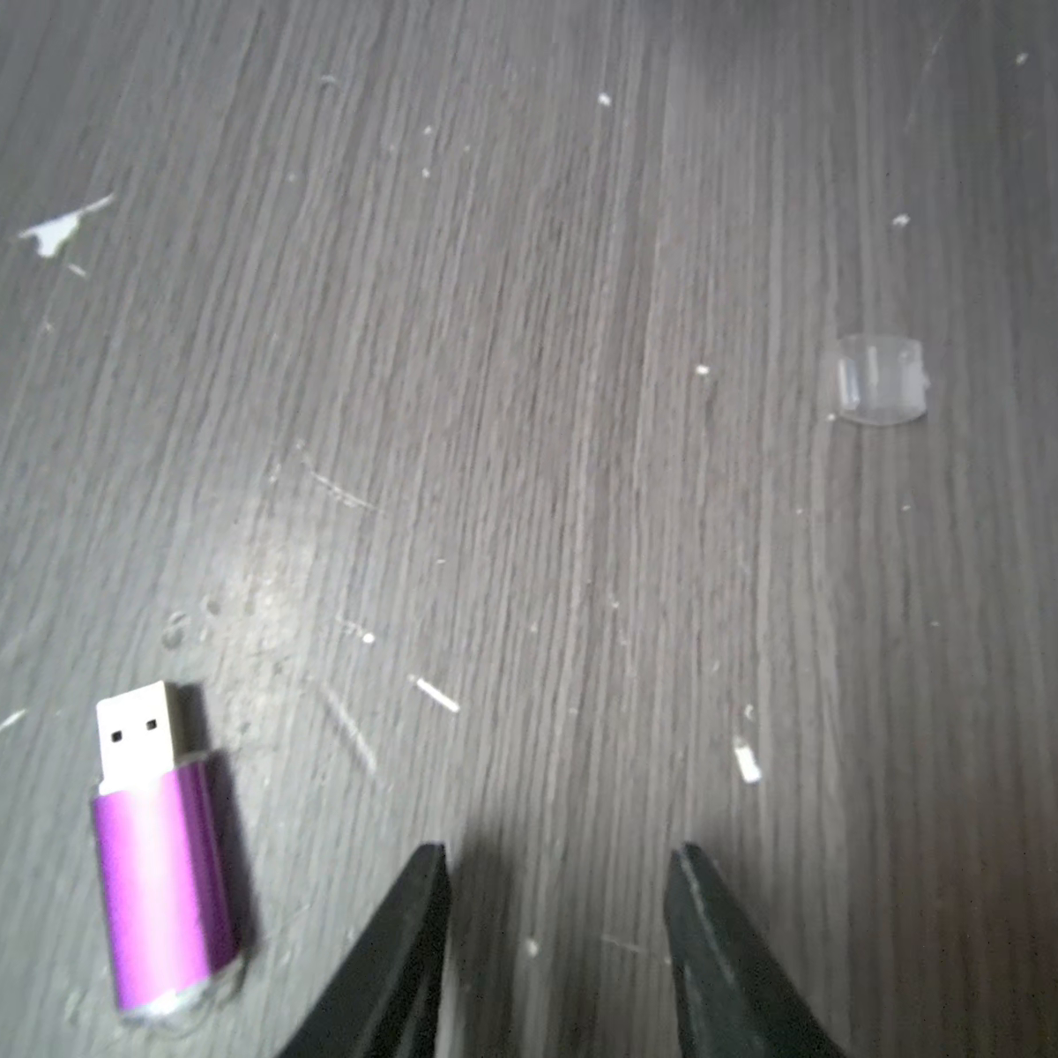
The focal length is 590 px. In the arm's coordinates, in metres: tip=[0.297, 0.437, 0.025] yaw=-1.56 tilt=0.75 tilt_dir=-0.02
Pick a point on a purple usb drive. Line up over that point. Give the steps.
Purple usb drive: pixel (156, 839)
Going straight down, the gripper lands at: (572, 862)
Error right in the image ~ -0.067 m
Error up in the image ~ 0.004 m
Image right, in the arm's axes = (cos(yaw), sin(yaw)) = (cos(-1.56), sin(-1.56)) = (0.011, -1.000)
Image up, in the arm's axes = (-sin(yaw), cos(yaw)) = (1.000, 0.011)
Move = error right * image right + error up * image up = -0.067 * (0.011, -1.000) + 0.004 * (1.000, 0.011) = (0.003, 0.067) m
Goal = tip + move = (0.297, 0.437) + (0.003, 0.067) = (0.300, 0.504) m
Distance to move = sqrt(0.003**2 + 0.067**2) = 0.067 m
Already lined up (within 0.02 m)? 0.067 >= 0.02, so no
